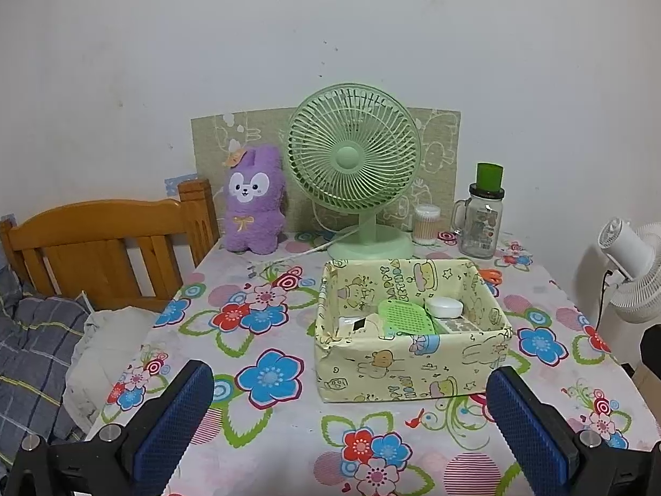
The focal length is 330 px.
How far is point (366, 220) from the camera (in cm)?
63.3
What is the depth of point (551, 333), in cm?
42.8
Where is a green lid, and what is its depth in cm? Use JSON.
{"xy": [490, 177], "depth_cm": 56.5}
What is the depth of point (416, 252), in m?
0.663
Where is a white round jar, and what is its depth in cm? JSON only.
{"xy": [444, 308], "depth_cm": 39.8}
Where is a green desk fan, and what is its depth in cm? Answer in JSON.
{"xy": [355, 163], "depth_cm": 47.6}
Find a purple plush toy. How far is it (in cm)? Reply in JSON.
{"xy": [254, 206], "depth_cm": 63.3}
